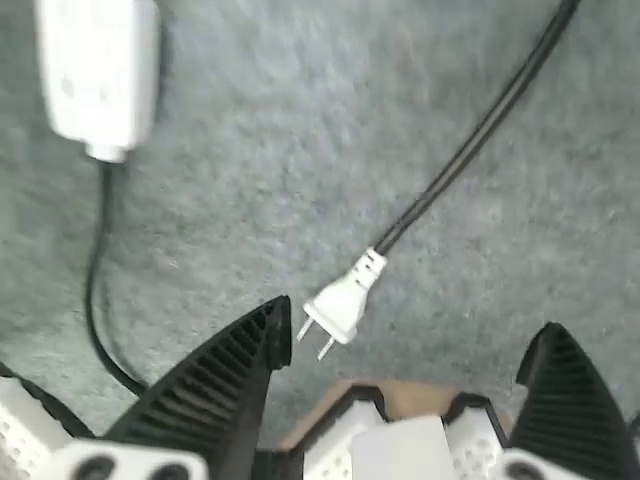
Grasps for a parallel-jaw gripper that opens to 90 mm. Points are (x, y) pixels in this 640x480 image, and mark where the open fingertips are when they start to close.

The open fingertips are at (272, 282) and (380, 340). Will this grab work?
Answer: Yes

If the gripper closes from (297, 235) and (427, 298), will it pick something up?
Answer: No

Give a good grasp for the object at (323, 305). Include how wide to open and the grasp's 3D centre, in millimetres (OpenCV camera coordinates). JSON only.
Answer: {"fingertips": [[319, 239], [361, 349]], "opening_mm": 58, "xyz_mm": [5, 24, 193]}

